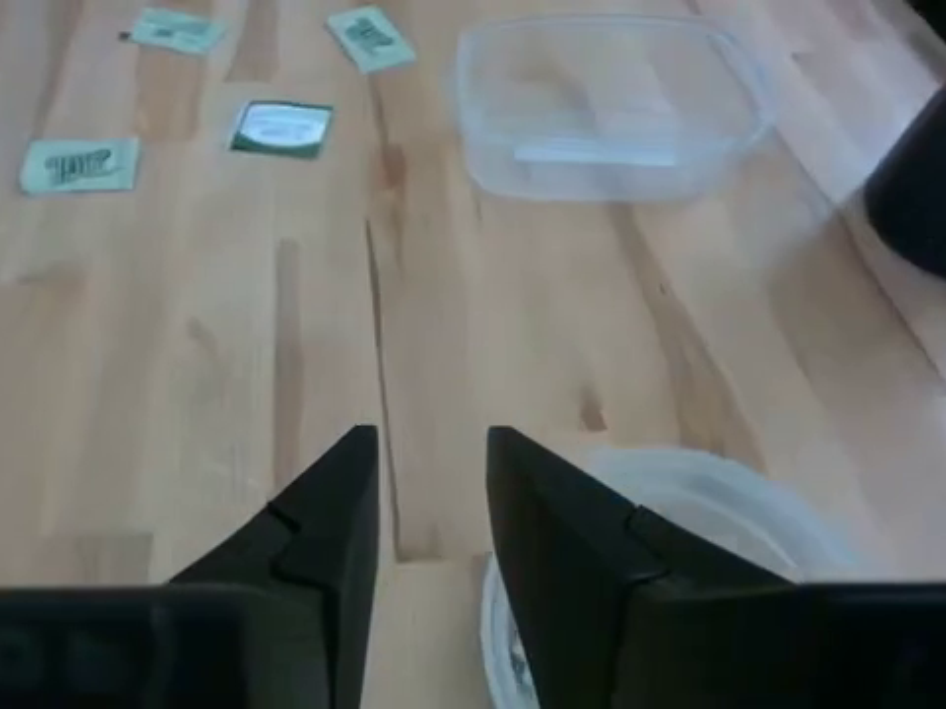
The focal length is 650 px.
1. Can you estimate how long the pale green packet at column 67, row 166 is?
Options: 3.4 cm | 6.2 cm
6.2 cm
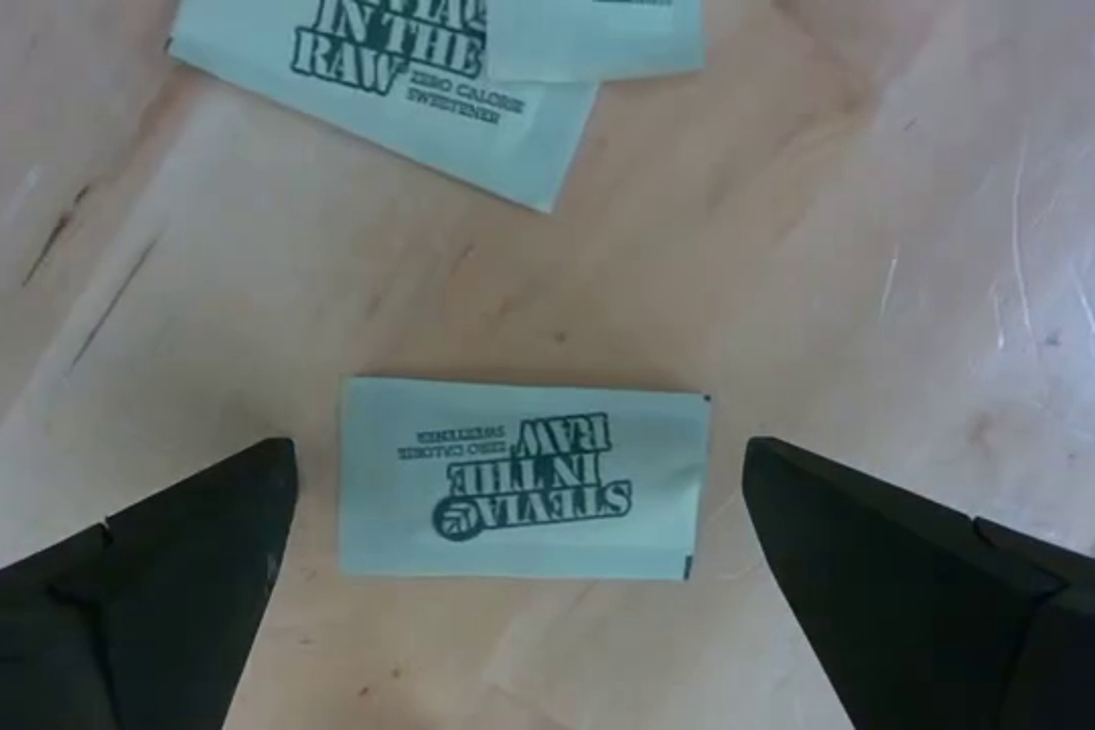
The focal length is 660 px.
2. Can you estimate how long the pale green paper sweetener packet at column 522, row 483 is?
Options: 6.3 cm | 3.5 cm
6.3 cm
